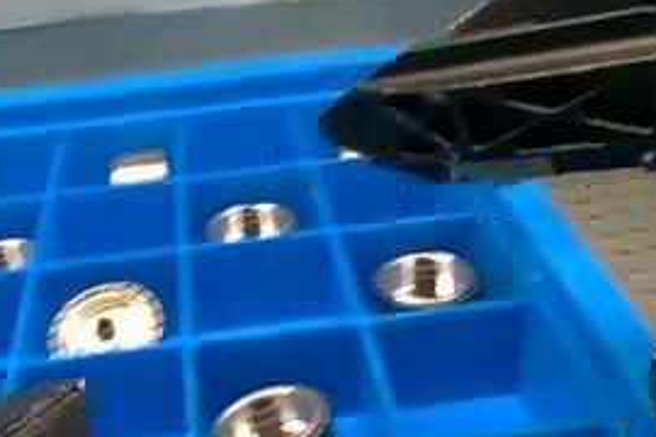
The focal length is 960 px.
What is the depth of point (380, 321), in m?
0.304
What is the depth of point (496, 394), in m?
0.315
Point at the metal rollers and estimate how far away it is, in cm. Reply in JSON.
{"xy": [270, 423], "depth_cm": 29.2}
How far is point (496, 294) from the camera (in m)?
0.323
